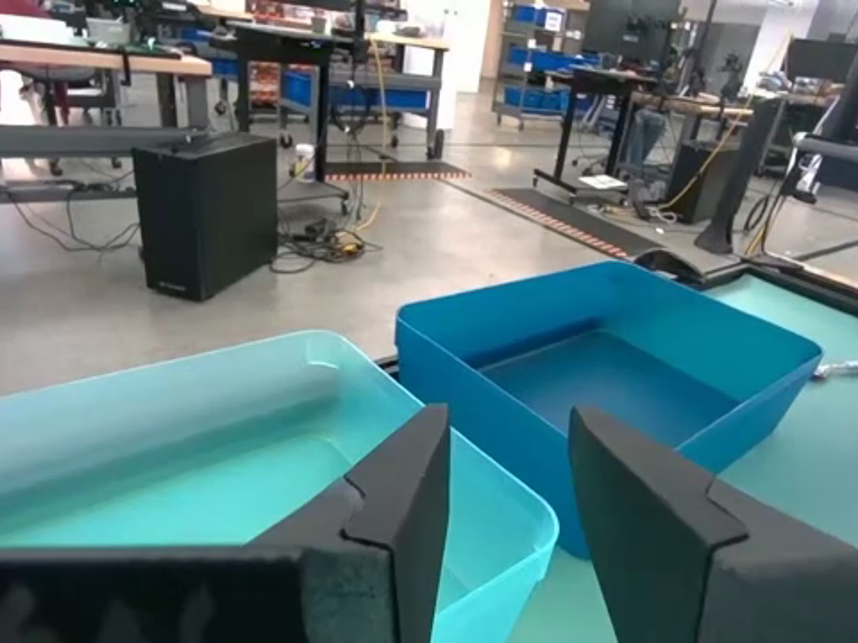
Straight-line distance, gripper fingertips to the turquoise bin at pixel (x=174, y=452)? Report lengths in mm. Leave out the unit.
269

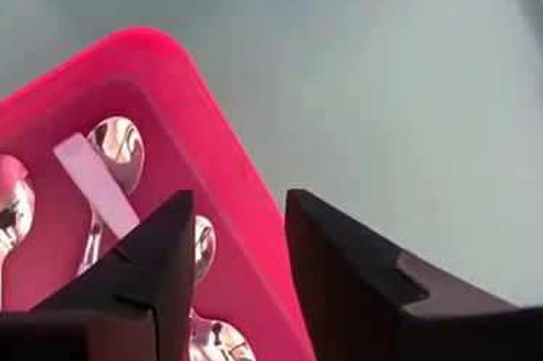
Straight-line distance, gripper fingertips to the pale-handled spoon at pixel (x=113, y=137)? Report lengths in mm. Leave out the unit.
124

